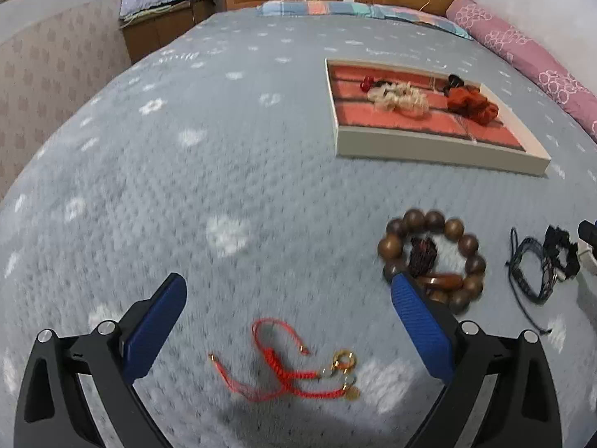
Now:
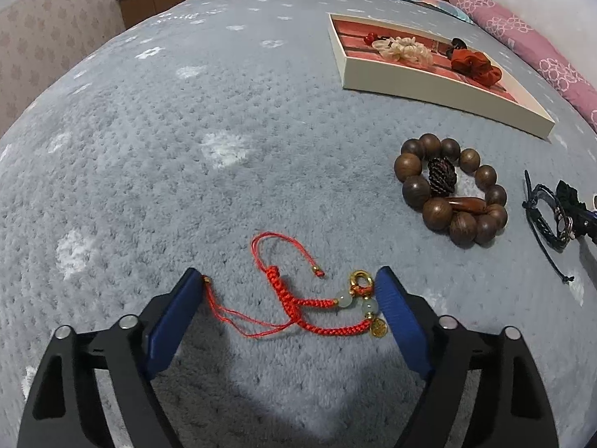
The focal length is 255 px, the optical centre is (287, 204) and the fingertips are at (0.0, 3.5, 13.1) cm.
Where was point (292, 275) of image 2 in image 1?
[284, 352]
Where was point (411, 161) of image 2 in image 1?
[393, 244]
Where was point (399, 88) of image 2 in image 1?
[391, 152]
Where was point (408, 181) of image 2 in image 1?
[389, 264]
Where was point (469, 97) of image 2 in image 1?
[462, 152]
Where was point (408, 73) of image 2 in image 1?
[399, 138]
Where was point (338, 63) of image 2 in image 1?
[332, 125]
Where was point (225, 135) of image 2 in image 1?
[226, 221]
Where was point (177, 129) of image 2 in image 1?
[183, 212]
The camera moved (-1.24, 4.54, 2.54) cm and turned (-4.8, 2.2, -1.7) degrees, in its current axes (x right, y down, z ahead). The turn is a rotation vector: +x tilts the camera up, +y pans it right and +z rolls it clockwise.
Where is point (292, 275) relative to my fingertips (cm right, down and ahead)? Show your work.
In image 1: (284, 352)
Lens distortion: too large to triangulate
Depth by eye ≈ 11.9 cm
Right of the camera = (x - centre x) × depth / focal length = (292 - 287) × 11.9 / 255 = 0.2 cm
Down from the camera = (y - centre y) × depth / focal length = (275 - 204) × 11.9 / 255 = 3.3 cm
Offset = (right, down, depth) - fingertips = (0.2, 3.3, 11.9) - (0.0, 3.5, 13.1) = (0.2, -0.2, -1.2) cm
Would closing now pinch that exact spot? yes
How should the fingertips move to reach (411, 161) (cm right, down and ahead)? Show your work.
In image 1: (393, 244)
Lens distortion: too large to triangulate
Depth by eye ≈ 15.2 cm
Right of the camera ≈ 8.2 cm
Down from the camera ≈ -2.8 cm
Offset = (right, down, depth) - fingertips = (8.2, -2.8, 15.2) - (0.0, 3.5, 13.1) = (8.2, -6.3, 2.1) cm
Would closing now pinch that exact spot? no
